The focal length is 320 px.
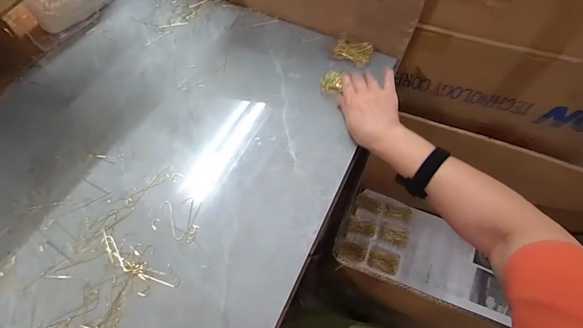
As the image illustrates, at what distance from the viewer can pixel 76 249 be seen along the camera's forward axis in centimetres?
43.7

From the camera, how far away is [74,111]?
536 mm

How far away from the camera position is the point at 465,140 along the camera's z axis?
0.619 metres

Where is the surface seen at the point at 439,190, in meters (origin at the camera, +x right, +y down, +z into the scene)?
(0.191, 0.034, 0.414)

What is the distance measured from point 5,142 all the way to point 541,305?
0.722 metres

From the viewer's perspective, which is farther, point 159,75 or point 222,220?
point 159,75

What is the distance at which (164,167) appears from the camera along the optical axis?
0.497 metres

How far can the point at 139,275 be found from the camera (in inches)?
16.41

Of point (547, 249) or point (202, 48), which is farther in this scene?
point (202, 48)

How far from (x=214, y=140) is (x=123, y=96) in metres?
0.187

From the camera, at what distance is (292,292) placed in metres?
0.416

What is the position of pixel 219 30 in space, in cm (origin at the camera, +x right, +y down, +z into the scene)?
(-14.8, -27.3, 65.7)

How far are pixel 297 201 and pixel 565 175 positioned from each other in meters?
0.520

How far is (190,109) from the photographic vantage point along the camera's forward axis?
21.95 inches

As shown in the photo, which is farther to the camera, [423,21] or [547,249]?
[423,21]

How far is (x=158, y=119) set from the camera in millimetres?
543

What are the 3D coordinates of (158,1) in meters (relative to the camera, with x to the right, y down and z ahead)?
(-0.287, -0.349, 0.690)

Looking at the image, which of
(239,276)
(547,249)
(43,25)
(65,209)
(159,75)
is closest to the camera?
(547,249)

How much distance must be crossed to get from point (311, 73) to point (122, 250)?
1.394ft

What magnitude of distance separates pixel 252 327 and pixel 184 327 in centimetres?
8.2

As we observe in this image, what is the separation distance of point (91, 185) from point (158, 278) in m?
0.183

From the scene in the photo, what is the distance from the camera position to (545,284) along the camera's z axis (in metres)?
0.273

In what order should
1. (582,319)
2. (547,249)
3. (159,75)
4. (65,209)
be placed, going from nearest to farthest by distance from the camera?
(582,319), (547,249), (65,209), (159,75)
